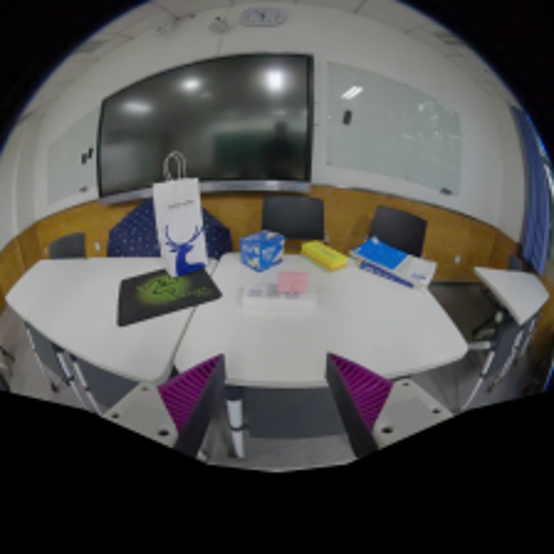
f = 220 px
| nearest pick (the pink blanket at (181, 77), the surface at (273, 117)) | no pink blanket in view |
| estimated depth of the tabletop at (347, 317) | 49.2cm |
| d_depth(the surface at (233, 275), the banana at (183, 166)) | not in this picture |
